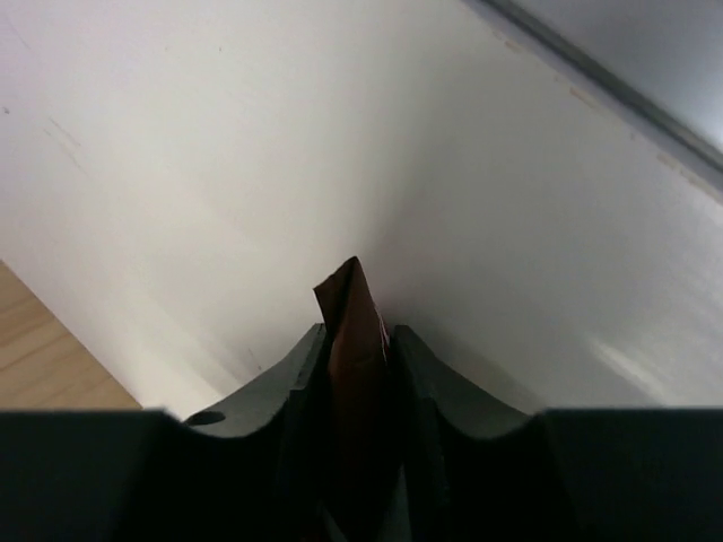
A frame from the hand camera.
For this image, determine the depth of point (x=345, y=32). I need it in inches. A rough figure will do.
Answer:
Approximately 5 inches.
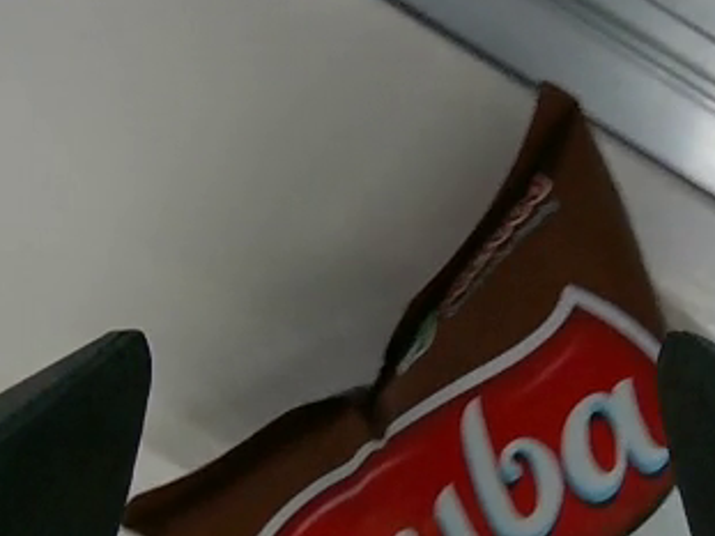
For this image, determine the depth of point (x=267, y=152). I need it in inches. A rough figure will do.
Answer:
Approximately 11 inches.
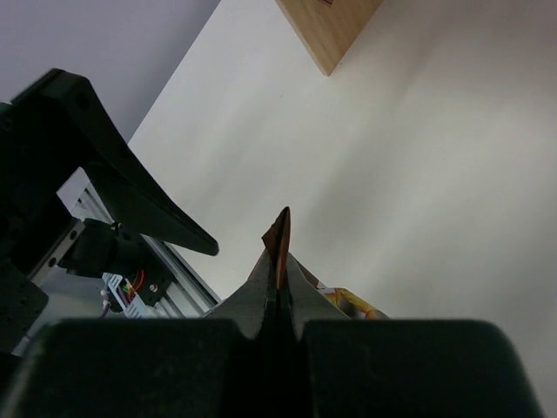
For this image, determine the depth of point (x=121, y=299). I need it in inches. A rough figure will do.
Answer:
Approximately 24 inches.
